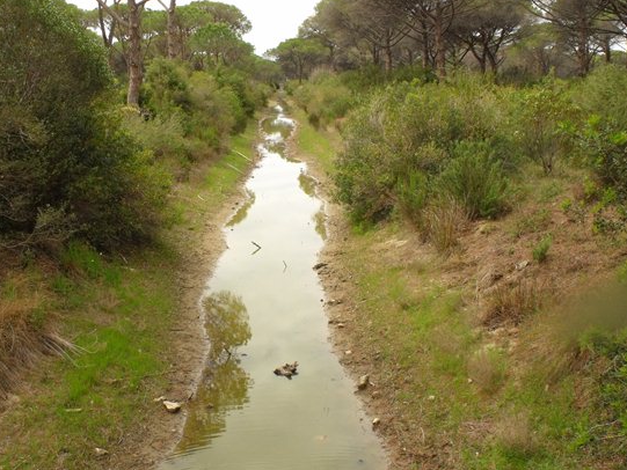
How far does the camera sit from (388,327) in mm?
9632

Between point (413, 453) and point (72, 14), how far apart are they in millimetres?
9762

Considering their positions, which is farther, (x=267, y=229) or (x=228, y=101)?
(x=228, y=101)

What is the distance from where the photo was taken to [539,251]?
28.9 feet

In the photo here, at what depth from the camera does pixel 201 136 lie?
2332 cm

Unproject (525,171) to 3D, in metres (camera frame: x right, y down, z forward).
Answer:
(4.59, -1.37, 12.83)

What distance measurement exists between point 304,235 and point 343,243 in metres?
2.00

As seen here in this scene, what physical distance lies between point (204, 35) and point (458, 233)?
1595 inches

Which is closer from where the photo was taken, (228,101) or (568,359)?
(568,359)

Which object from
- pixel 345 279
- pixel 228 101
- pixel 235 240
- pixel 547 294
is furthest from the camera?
pixel 228 101

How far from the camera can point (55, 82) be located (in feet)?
32.9

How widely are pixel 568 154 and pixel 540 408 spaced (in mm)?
7915

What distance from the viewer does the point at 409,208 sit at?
12699 millimetres

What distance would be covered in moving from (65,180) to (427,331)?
270 inches

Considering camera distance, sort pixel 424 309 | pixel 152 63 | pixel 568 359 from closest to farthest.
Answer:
pixel 568 359 < pixel 424 309 < pixel 152 63

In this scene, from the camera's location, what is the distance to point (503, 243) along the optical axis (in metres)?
10.1

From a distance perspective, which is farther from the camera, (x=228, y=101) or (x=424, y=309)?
(x=228, y=101)

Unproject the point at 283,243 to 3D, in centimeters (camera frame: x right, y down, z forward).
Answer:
(-80, 23, 1546)

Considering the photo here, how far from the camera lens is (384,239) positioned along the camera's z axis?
13.3 meters

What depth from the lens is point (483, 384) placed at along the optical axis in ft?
23.6

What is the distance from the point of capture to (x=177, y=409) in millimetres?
7811

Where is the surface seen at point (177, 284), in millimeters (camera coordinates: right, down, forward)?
(-2800, 1016, 11958)

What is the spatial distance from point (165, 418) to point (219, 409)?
0.75 metres
